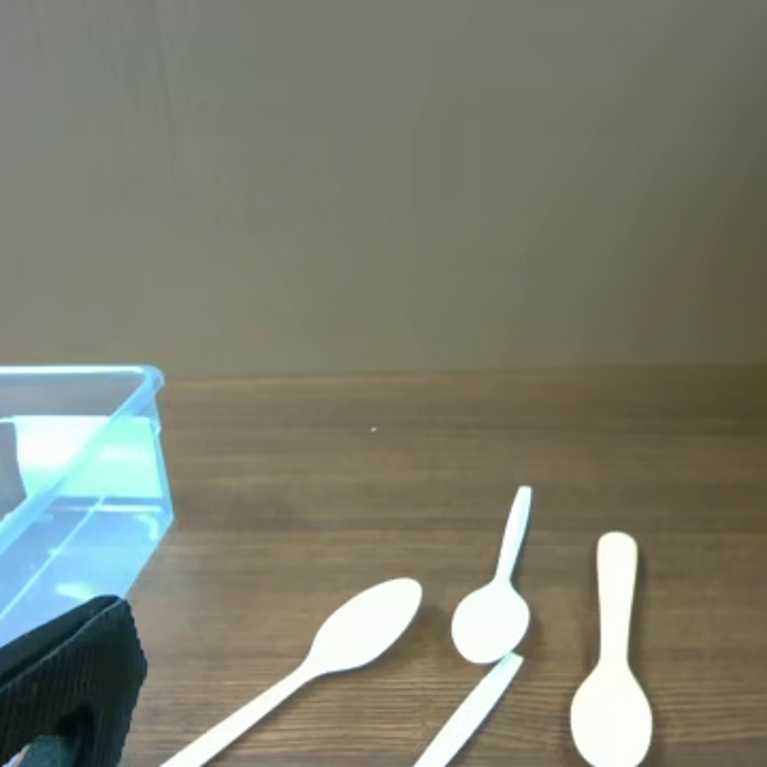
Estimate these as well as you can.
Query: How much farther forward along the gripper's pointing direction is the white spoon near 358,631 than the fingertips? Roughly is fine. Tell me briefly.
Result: Looks like 19 centimetres.
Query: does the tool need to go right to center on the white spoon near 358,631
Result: No.
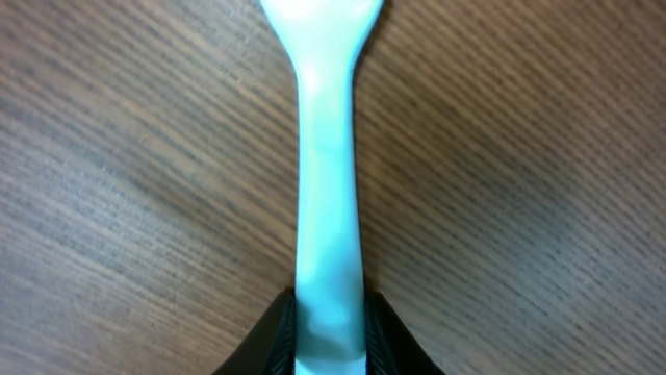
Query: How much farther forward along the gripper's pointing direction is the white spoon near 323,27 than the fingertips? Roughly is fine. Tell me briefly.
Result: Looks like 1 centimetre.
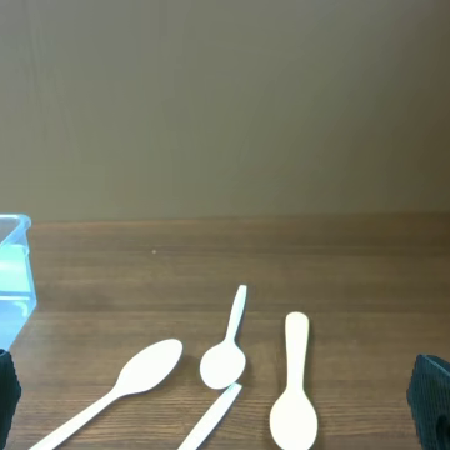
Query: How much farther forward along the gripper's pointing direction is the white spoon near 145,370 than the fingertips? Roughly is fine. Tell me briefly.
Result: Looks like 19 centimetres.
